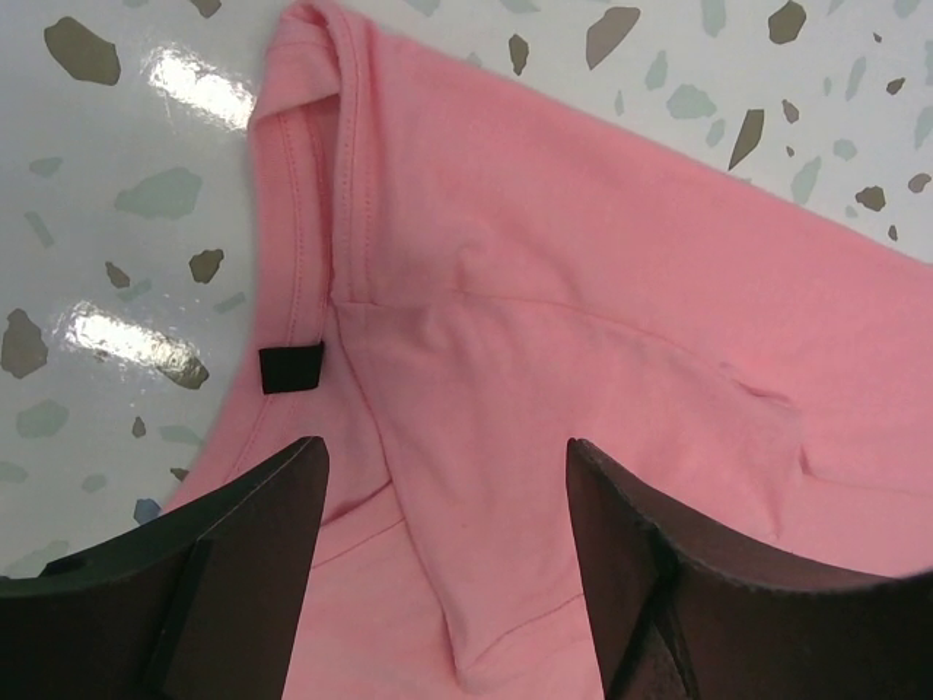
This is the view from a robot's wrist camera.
Question: With the pink cloth at (522, 277) as the goal, is the required motion of the small dark neck tag to the left or to the right in the image?
A: left
B: right
Answer: B: right

Question: Do you think the small dark neck tag is narrow enough for the gripper fingers if they open to 0.01 metres?
A: No
B: Yes
Answer: A: No

